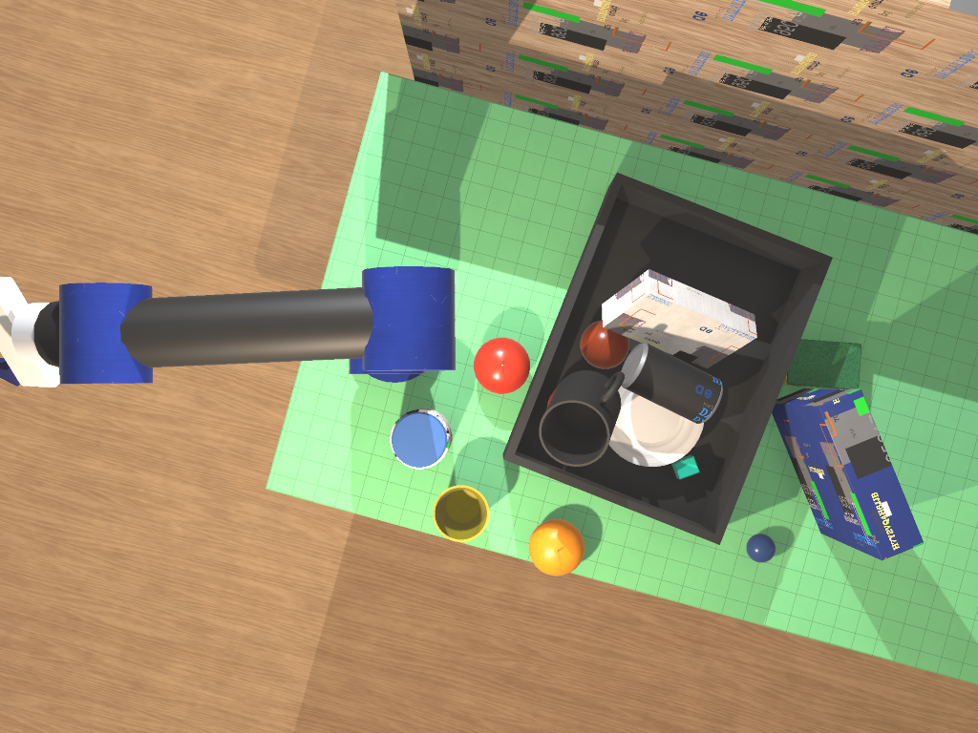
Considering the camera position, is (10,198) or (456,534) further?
(10,198)

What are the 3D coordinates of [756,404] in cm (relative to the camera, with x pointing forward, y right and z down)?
(167.6, 35.8, 5.0)

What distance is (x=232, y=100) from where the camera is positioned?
2.648 m

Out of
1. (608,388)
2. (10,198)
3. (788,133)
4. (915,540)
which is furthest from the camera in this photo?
(10,198)

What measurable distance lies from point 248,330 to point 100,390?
58.00 inches

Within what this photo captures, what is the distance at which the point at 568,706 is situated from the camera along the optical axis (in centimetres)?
262.8

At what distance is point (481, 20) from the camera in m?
1.749

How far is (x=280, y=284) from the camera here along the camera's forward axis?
2.642 metres

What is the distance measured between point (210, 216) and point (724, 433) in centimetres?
135.0

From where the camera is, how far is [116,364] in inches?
51.03

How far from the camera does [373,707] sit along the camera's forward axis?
2.628m

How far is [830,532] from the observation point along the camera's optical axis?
167.5 cm

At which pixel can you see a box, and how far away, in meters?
[846, 471], 1.468 meters

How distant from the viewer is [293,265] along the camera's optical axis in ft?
8.670

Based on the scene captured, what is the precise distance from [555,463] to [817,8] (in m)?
0.697

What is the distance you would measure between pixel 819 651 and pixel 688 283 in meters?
1.212

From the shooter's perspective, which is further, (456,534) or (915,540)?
(456,534)

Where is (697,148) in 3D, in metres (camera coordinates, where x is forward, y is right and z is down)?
(2.157, 0.359, -0.375)
